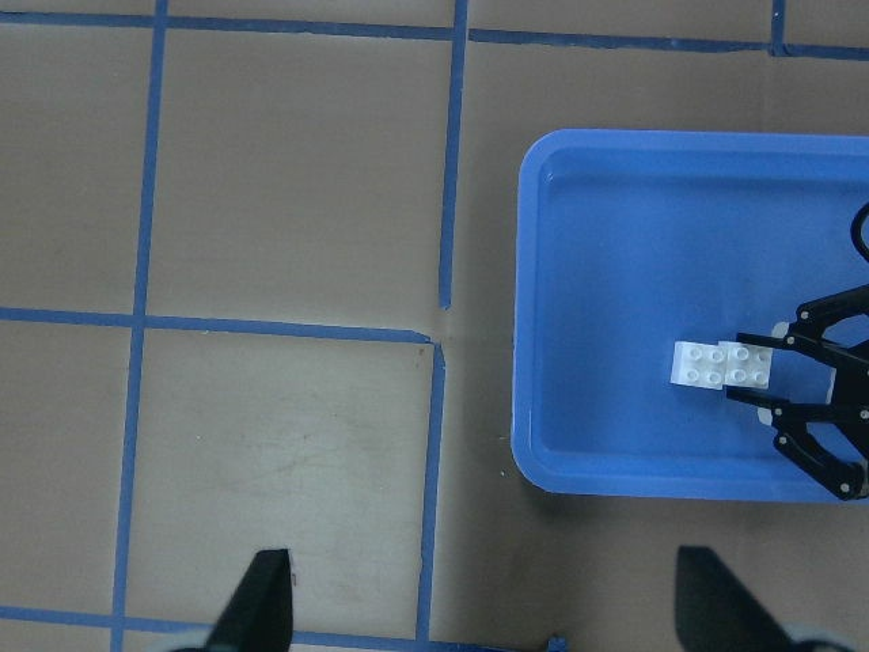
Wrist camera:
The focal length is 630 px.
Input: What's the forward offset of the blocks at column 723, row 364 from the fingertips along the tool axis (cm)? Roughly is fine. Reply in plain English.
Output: In the gripper's forward direction, the gap from the tips to the blocks at column 723, row 364 measures 31cm.
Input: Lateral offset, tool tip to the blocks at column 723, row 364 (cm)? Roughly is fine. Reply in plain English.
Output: Lining my fingers up with the blocks at column 723, row 364 takes a sideways move of 20cm right.
